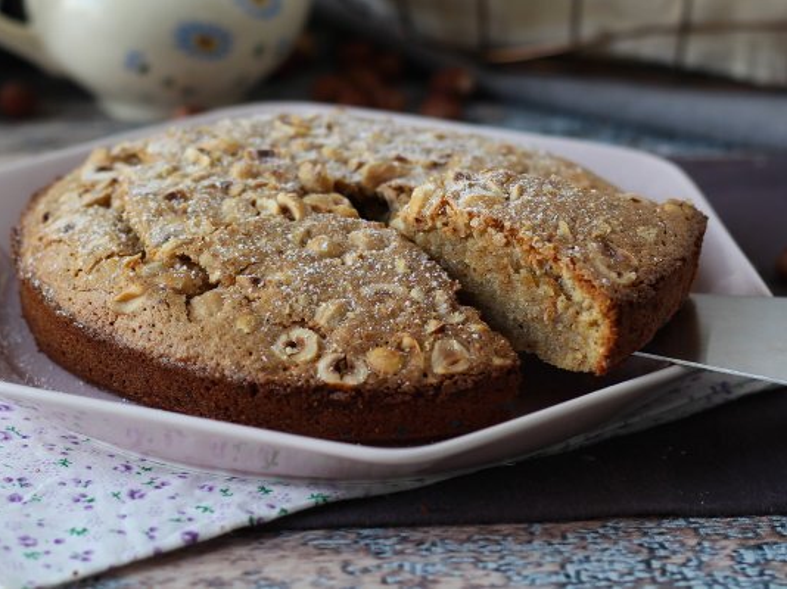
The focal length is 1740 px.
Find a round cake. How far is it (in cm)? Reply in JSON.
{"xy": [296, 273], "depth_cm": 54.1}
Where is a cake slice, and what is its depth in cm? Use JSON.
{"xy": [560, 259], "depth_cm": 53.4}
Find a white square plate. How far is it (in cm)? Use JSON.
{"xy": [34, 380], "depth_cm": 57.4}
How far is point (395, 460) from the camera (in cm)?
48.0
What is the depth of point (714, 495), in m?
0.52
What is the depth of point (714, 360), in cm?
53.3
